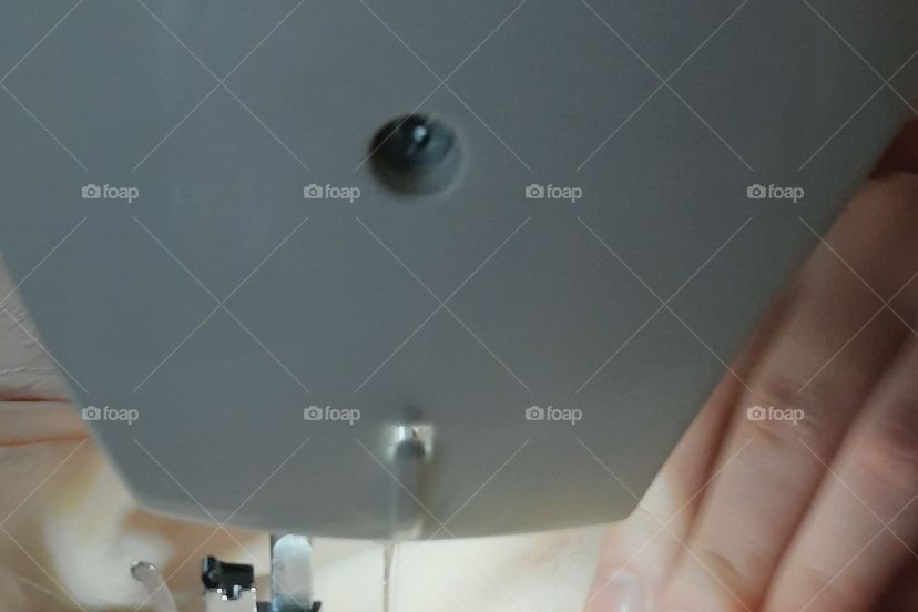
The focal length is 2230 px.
camera-to-black screw near 415,154 distance: 31.0 cm.
the black screw near 415,154 est. width: 1.2 cm.
